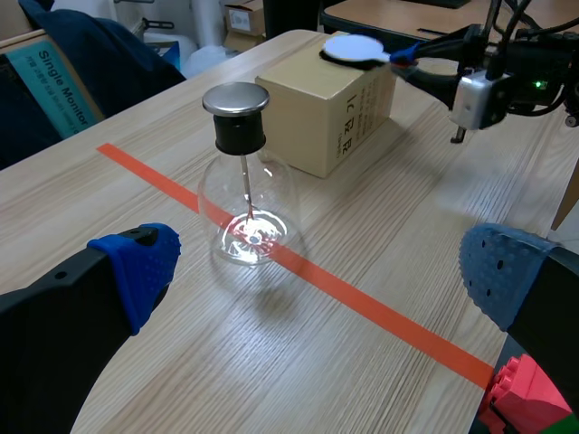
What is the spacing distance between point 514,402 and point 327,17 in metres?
0.85

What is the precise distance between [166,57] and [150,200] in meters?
2.00

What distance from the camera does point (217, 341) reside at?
0.960ft

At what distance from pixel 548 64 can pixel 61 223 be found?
19.70 inches

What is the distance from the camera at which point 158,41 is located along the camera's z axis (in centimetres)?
220.0

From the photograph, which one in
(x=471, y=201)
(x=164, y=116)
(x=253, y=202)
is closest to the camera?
(x=253, y=202)

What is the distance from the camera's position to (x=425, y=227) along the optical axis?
36.8 centimetres

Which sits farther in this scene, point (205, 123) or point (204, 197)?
point (205, 123)

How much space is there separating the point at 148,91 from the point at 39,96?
0.18 meters

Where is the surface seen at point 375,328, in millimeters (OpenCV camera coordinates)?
(69, 86, 295)

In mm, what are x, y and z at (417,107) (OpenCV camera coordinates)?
(188, -177, 532)

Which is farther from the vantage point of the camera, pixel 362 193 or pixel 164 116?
pixel 164 116

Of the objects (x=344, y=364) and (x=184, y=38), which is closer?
(x=344, y=364)

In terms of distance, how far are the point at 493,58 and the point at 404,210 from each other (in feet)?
0.54

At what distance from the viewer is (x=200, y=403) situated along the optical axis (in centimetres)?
26.0

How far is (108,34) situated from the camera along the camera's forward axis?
1.934 ft

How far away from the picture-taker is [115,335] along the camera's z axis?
0.09m

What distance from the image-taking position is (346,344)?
28.6 centimetres

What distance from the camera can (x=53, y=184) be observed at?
0.44 metres

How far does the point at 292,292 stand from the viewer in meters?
0.32

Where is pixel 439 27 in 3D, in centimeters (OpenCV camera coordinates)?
(31.3, -42.2, 75.2)

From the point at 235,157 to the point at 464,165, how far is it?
299 millimetres

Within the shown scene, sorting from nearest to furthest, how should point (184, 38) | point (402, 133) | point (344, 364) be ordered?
point (344, 364) → point (402, 133) → point (184, 38)
